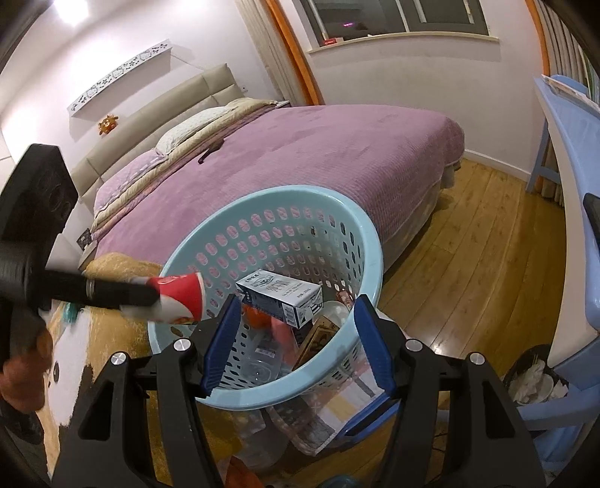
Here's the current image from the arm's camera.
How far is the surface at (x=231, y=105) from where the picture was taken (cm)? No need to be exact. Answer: 167 cm
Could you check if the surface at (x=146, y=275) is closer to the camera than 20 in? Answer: yep
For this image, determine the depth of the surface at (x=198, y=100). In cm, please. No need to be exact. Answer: 178 cm
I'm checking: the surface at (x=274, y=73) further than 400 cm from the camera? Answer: nope
